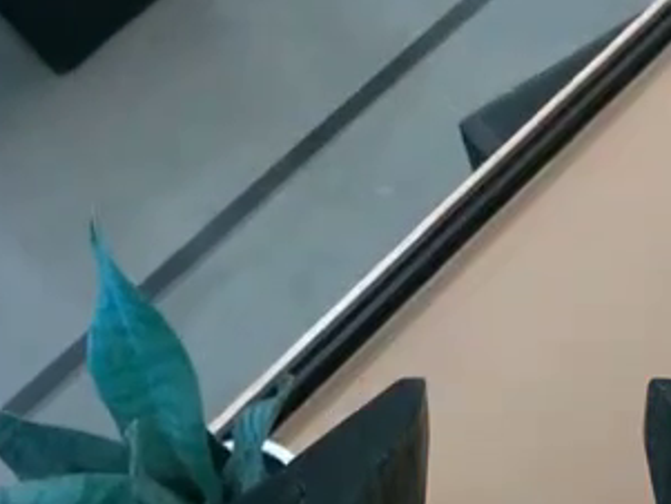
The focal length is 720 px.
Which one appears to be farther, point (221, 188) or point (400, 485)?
point (221, 188)

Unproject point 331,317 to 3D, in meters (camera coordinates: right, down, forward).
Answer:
(-0.001, 0.053, 0.587)

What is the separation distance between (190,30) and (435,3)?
820 millimetres

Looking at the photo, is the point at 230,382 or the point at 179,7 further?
the point at 179,7

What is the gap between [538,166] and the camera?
592mm

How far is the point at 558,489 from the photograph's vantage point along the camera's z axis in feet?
1.465

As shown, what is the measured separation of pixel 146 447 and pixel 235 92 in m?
1.917

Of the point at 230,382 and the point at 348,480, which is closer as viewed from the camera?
the point at 348,480

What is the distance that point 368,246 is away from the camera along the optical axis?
5.524ft

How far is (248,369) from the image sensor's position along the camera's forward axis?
5.314 ft

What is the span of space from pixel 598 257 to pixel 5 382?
1741 millimetres

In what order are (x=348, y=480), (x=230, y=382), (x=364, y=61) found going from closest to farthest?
1. (x=348, y=480)
2. (x=230, y=382)
3. (x=364, y=61)

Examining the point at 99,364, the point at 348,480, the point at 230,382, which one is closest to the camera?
the point at 348,480

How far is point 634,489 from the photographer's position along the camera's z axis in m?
0.426

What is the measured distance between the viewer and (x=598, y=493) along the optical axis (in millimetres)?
434

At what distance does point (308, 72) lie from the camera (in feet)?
7.110

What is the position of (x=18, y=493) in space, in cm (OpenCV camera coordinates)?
(-14.9, 11.7, 37.4)

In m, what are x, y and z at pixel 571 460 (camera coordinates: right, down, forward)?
(0.155, 0.138, 0.453)

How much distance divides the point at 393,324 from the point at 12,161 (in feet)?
6.978

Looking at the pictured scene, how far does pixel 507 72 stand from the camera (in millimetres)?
1859

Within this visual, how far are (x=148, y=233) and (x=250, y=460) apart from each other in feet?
5.628

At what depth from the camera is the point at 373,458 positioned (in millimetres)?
78

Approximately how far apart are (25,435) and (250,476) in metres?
0.118
